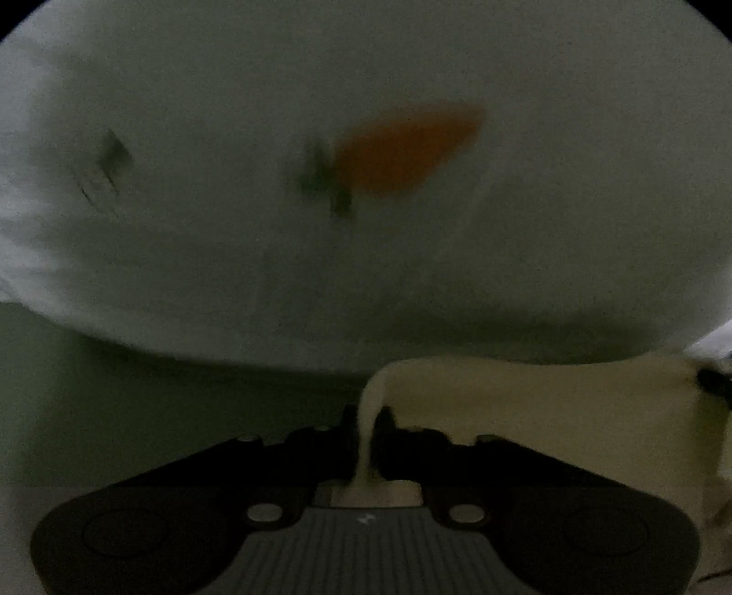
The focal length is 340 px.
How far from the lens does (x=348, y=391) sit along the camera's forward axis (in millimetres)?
175

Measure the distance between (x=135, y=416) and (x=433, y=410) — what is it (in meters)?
0.155

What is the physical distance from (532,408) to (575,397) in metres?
0.037

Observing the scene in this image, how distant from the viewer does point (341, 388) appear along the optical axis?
175mm

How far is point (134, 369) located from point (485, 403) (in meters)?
0.197

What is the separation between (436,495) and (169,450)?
5.28 inches

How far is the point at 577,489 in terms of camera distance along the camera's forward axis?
0.197ft

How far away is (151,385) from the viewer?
0.160m

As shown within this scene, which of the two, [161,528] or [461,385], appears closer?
[161,528]

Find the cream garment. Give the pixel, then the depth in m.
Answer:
[549,412], 0.176 m

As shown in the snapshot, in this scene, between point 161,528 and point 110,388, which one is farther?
point 110,388

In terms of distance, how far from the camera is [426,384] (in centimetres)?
15.8

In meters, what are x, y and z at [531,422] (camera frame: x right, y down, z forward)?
(0.093, 0.052, 0.172)

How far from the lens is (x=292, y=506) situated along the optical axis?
2.43 inches

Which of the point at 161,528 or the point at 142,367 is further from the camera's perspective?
the point at 142,367

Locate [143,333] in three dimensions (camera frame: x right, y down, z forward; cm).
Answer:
(-13.2, 0.2, 17.1)

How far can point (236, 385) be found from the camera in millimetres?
170

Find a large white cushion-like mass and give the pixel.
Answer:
[366,229]

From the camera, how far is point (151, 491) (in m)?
0.060
